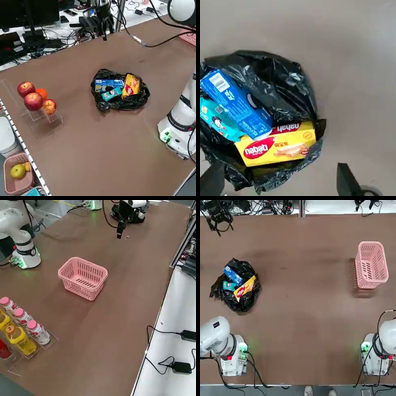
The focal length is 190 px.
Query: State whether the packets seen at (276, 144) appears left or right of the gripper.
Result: left
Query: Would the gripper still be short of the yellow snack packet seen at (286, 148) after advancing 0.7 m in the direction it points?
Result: No
